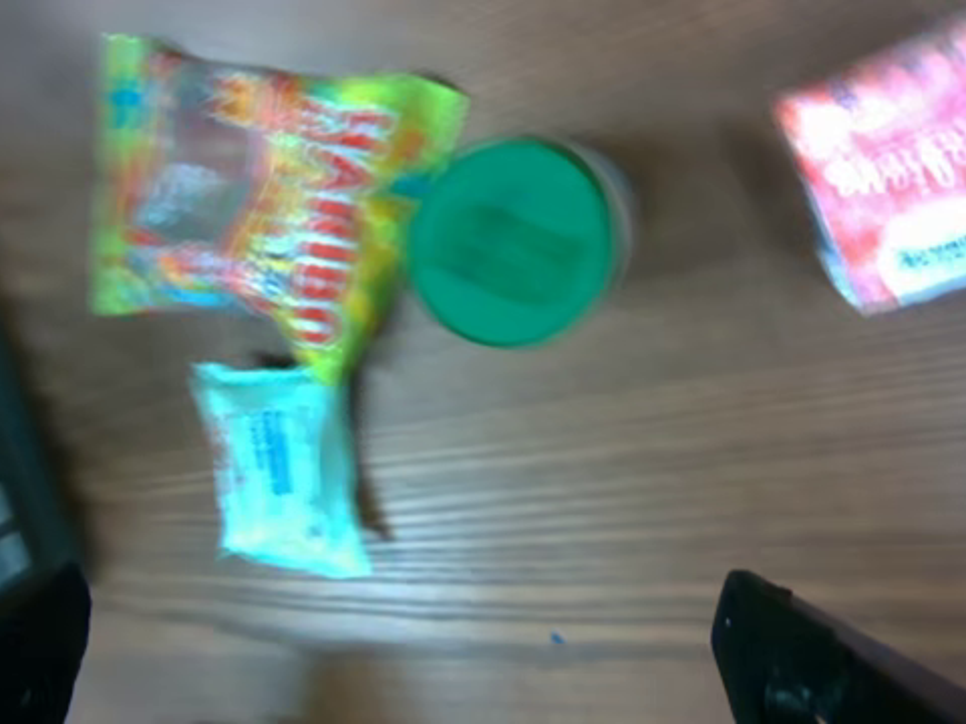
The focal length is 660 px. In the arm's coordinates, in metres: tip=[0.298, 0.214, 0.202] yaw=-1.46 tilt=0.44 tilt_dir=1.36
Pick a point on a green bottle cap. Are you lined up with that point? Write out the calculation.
Green bottle cap: at (516, 224)
Spot straight below the gripper: (604, 311)
Offset right in the picture: about -0.019 m
Offset up in the picture: about 0.042 m
Picture right, in the arm's axes = (cos(yaw), sin(yaw)) = (cos(-1.46), sin(-1.46)) = (0.111, -0.994)
Picture up, in the arm's axes = (-sin(yaw), cos(yaw)) = (0.994, 0.111)
Move = offset right * picture right + offset up * picture up = -0.019 * (0.111, -0.994) + 0.042 * (0.994, 0.111) = (0.040, 0.024) m
Target = tip + move = (0.298, 0.214) + (0.040, 0.024) = (0.338, 0.238) m
Distance to move = sqrt(0.040^2 + 0.024^2) = 0.047 m
Lined up (within 0.02 m)? 0.047 >= 0.02, so no
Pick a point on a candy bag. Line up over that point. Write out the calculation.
Candy bag: at (274, 415)
Spot straight below the gripper: (604, 311)
Offset right in the picture: about -0.145 m
Offset up in the picture: about -0.057 m
Picture right, in the arm's axes = (cos(yaw), sin(yaw)) = (cos(-1.46), sin(-1.46)) = (0.111, -0.994)
Picture up, in the arm's axes = (-sin(yaw), cos(yaw)) = (0.994, 0.111)
Move = offset right * picture right + offset up * picture up = -0.145 * (0.111, -0.994) + (-0.057) * (0.994, 0.111) = (-0.073, 0.138) m
Target = tip + move = (0.298, 0.214) + (-0.073, 0.138) = (0.225, 0.352) m
Distance to move = sqrt((-0.073)^2 + 0.138^2) = 0.156 m
Lined up already (within 0.02 m)? 0.156 >= 0.02, so no
